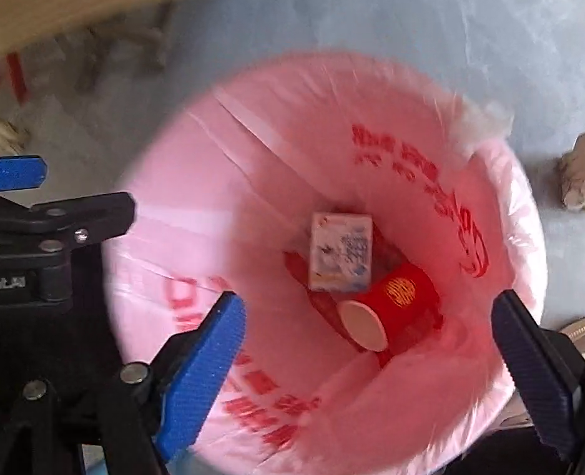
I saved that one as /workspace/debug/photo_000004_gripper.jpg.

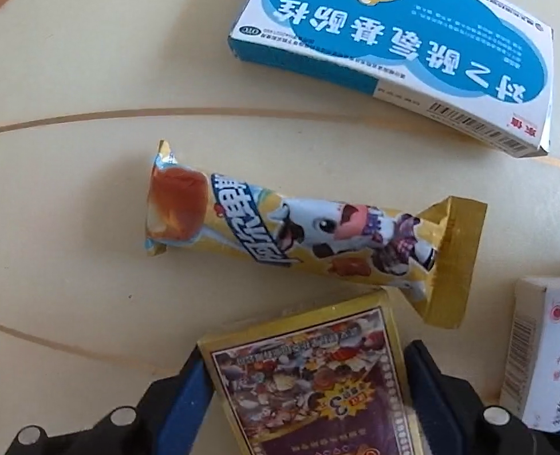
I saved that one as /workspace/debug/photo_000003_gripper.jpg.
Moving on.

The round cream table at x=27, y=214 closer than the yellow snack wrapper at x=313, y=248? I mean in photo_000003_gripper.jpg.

no

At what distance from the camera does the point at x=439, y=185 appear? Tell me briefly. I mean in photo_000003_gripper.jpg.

Depth: 11.6 cm.

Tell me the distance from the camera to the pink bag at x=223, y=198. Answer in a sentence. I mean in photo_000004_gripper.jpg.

It's about 31.2 cm away.

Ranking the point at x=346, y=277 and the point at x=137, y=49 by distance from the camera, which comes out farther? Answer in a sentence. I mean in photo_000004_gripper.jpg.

It would be the point at x=137, y=49.

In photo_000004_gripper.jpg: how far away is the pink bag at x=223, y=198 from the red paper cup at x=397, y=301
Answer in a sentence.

I get 18.8 cm.

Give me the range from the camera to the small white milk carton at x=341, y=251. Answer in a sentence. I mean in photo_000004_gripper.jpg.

That's 40.9 cm.

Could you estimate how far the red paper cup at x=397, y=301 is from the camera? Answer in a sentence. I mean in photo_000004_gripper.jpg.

The camera is 35.7 cm from the red paper cup at x=397, y=301.

